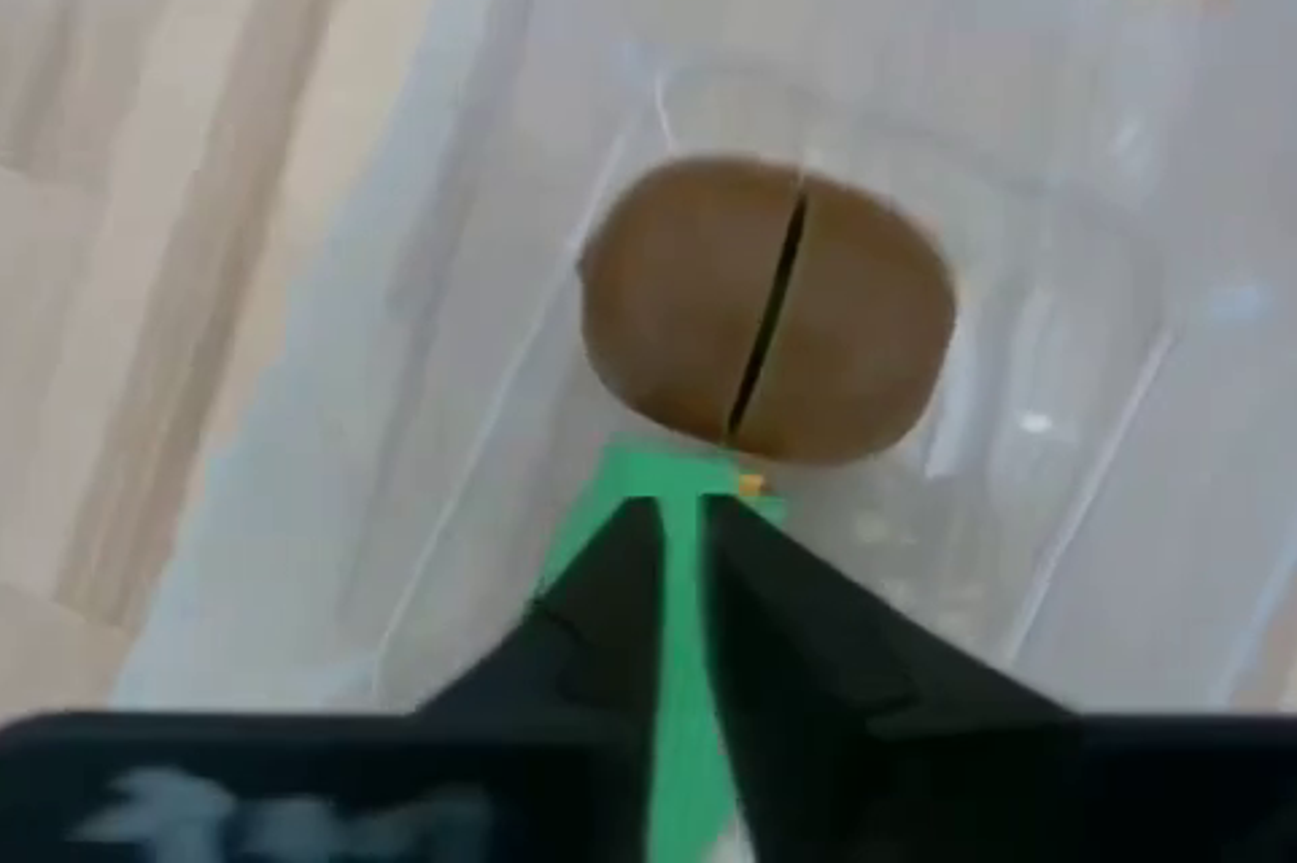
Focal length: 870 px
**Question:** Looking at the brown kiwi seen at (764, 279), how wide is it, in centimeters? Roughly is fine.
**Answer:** approx. 6cm

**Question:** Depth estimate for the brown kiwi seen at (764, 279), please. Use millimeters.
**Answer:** approx. 141mm

